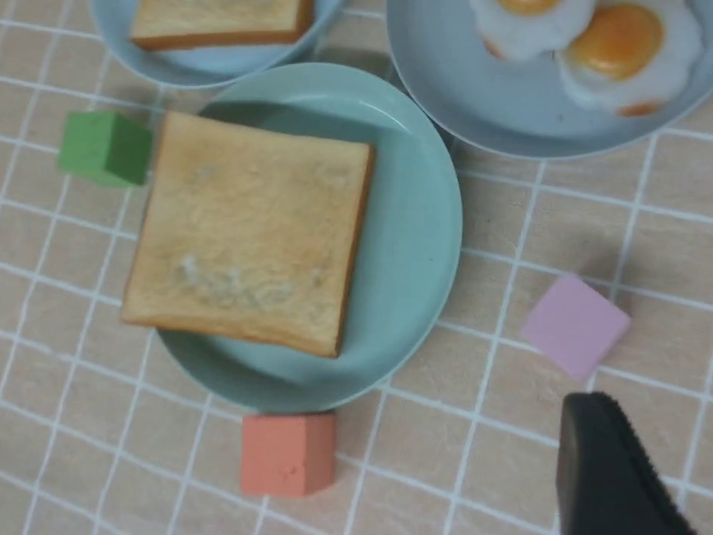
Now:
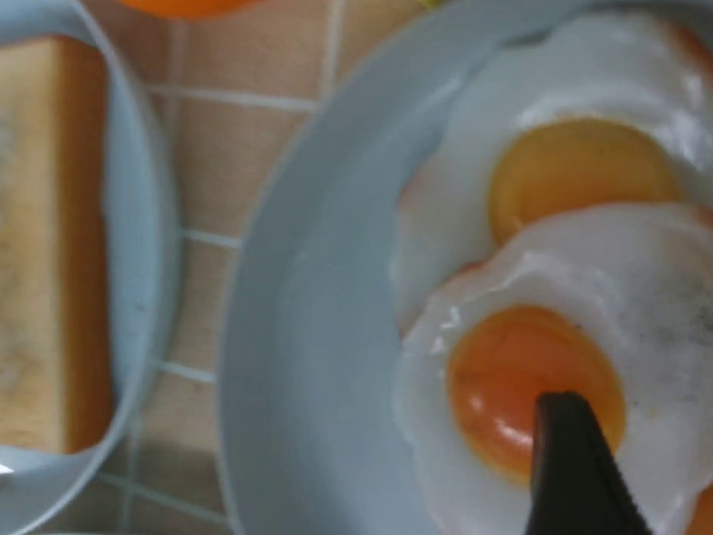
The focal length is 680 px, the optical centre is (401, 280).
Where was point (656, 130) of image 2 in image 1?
out of view
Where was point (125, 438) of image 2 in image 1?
[312, 48]
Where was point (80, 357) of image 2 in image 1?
out of view
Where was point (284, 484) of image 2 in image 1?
[408, 42]
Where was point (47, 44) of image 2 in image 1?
out of view
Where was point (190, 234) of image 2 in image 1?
out of view
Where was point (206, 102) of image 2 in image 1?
out of view
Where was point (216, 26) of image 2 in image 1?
out of view
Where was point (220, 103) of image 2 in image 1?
out of view
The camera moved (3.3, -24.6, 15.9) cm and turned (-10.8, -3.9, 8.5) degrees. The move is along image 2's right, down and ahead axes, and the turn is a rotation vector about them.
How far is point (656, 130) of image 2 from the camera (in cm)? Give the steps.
Match in image 1: out of view, so can't triangulate
Estimated depth ≈ 13.8 cm
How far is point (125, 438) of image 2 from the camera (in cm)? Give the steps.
Match in image 1: (312, 48)
Lens distortion: small
Corrected for the turn = (312, 48) rotated by (10.8, 3.9, -8.5) degrees = (307, -89)
Disparity in y = -89 - 438 = -527 px
Pixels from centre = -89 - 280 = -369 px
Depth = (focal length · move down - pixels from centre · move ahead) / disparity = (680 · (-24.6) - (-369) · 15.9) / (-527) = (-16728 - (-5867.1)) / (-527) = -10860.9 / (-527) = 20.6 cm
